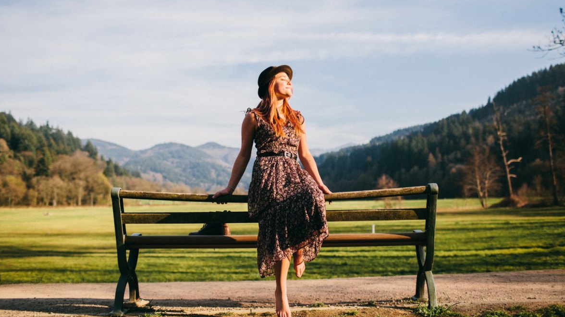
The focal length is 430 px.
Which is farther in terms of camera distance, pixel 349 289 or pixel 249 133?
pixel 349 289

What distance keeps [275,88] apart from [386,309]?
2663 millimetres

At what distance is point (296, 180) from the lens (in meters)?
4.18

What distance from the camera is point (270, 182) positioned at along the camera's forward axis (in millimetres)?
4156

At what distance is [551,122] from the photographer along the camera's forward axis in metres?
49.6

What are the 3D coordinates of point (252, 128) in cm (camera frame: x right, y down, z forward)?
(-32, -31, 447)

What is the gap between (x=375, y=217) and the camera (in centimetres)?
435

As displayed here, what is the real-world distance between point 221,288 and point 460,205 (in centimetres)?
6791

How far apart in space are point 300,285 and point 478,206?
63.9 meters

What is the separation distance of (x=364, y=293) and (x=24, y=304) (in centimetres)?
440

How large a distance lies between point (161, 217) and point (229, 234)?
29.1 inches

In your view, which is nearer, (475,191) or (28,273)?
(28,273)

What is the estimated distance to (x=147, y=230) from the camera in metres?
41.0

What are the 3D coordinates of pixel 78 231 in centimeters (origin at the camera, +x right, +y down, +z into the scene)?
(-1917, 689, 4007)

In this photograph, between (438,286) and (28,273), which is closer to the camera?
(438,286)

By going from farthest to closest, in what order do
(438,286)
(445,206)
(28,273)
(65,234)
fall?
(445,206) > (65,234) > (28,273) > (438,286)

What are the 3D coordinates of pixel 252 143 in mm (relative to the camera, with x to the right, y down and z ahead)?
(-314, -160, 4521)

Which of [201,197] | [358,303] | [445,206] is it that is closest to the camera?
[201,197]

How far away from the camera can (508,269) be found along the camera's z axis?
11.8 metres

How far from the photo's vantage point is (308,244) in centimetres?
404

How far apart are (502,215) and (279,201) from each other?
140 feet

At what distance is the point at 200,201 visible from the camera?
4460mm

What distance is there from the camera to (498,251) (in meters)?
16.3
